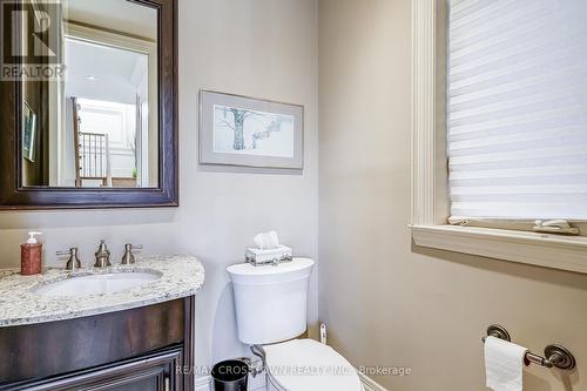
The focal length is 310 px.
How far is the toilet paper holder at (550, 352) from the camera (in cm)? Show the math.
Endpoints: (486, 334), (576, 364)
Physical size ≈ 28.4 cm
Apparent size = √((576 − 486)² + (364 − 334)²) = 95 px
Distance = focal length × physical size ÷ apparent size = 310 × 28.4 ÷ 95 = 92.7 cm
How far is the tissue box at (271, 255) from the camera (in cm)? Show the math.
Endpoints: (245, 256), (292, 253)
Physical size ≈ 25.2 cm
Apparent size = √((292 − 245)² + (256 − 253)²) = 47 px
Distance = focal length × physical size ÷ apparent size = 310 × 25.2 ÷ 47 = 166.2 cm
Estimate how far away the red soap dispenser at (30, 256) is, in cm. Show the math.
Endpoints: (32, 231), (31, 275)
Physical size ≈ 16.4 cm
Apparent size = √((32 − 31)² + (275 − 231)²) = 44 px
Distance = focal length × physical size ÷ apparent size = 310 × 16.4 ÷ 44 = 115.5 cm
